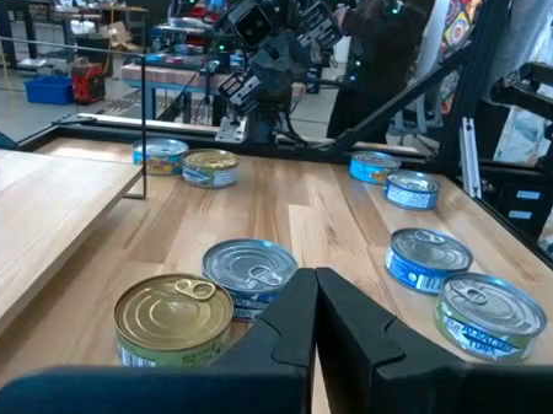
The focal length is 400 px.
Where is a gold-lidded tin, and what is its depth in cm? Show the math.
Location: (173, 308)
Edges: (114, 320), (230, 320)
Span in the image = 230 − 114 = 116 px
True span ≈ 8.0 cm
Depth = focal length × true span ÷ span in the image = 400 × 8.0 ÷ 116 = 27.6 cm
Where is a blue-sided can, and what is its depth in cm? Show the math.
Location: (372, 165)
Edges: (350, 167), (398, 167)
Span in the image = 398 − 350 = 48 px
True span ≈ 8.0 cm
Depth = focal length × true span ÷ span in the image = 400 × 8.0 ÷ 48 = 66.7 cm
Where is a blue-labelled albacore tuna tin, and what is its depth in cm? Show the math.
Location: (428, 256)
Edges: (390, 247), (456, 272)
Span in the image = √((456 − 390)² + (272 − 247)²) = 71 px
True span ≈ 6.7 cm
Depth = focal length × true span ÷ span in the image = 400 × 6.7 ÷ 71 = 37.7 cm
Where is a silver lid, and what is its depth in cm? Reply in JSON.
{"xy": [495, 306], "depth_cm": 34.2}
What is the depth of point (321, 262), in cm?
43.6
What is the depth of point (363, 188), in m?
0.656
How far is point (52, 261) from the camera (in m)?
0.312
